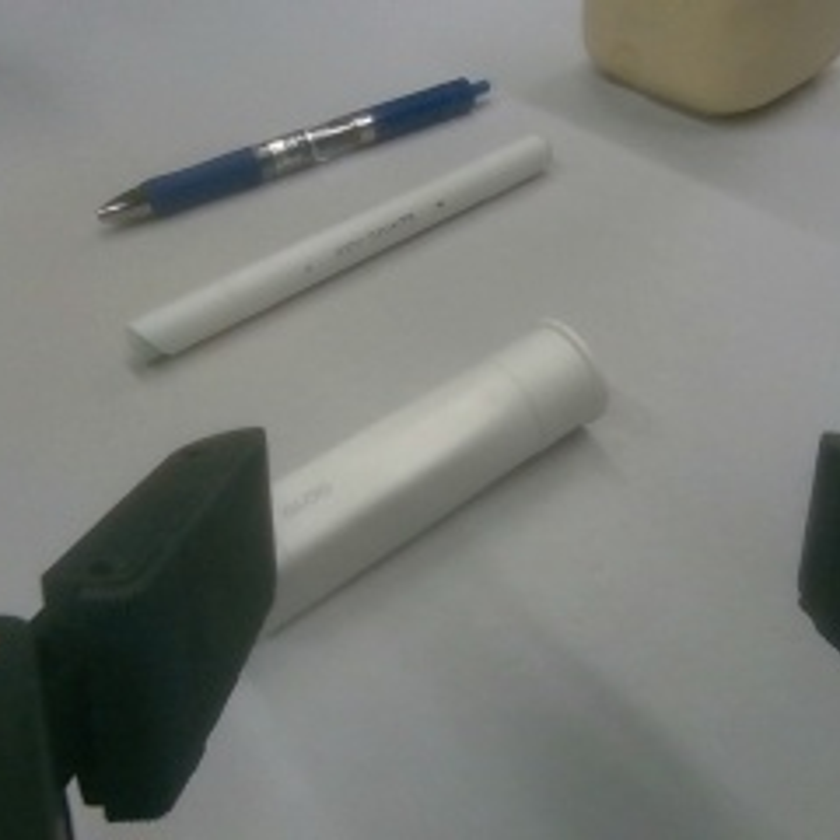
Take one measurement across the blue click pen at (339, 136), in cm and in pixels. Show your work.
True size ≈ 14.8 cm
Edge pixels: (99, 217), (487, 87)
Size in pixels = sqrt((487 - 99)^2 + (217 - 87)^2) = 409 px
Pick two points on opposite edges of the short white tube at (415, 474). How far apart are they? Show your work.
True size ≈ 2.4 cm
Edge pixels: (380, 422), (443, 515)
Size in pixels = sqrt((443 - 380)^2 + (515 - 422)^2) = 112 px
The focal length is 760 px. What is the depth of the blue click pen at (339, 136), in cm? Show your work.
Depth = focal length * true size / size in pixels = 760 * 14.8 / 409 = 27.5 cm
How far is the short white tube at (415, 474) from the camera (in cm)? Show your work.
Depth = focal length * true size / size in pixels = 760 * 2.4 / 112 = 16.3 cm
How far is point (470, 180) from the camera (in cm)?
24.6
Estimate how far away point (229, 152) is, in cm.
25.7
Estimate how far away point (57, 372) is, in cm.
20.5
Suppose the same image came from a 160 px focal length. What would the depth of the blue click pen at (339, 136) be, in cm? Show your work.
Depth = focal length * true size / size in pixels = 160 * 14.8 / 409 = 5.8 cm
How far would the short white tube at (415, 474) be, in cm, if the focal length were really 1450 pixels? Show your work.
Depth = focal length * true size / size in pixels = 1450 * 2.4 / 112 = 31.1 cm
